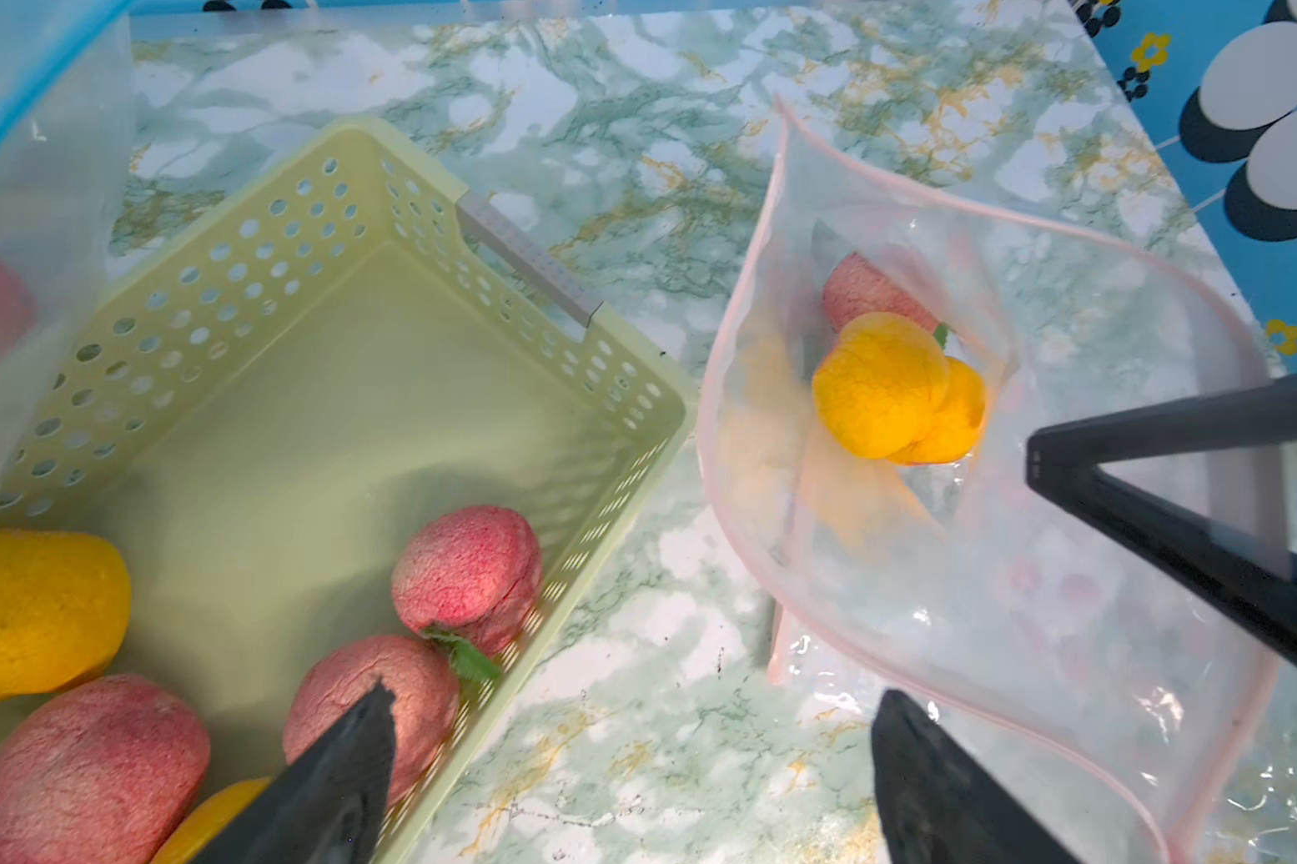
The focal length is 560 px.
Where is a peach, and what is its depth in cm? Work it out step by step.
Location: (83, 792)
Edge pixels: (9, 736), (155, 851)
Apparent size = sqrt((155 - 9)^2 + (851 - 736)^2) = 186 px
Physical size: about 6.5 cm
Depth = focal length * physical size / apparent size = 560 * 6.5 / 186 = 19.6 cm
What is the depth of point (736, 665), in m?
0.308
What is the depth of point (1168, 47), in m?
0.550
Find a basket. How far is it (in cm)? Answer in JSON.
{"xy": [317, 382], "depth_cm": 30.4}
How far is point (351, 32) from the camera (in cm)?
37.8
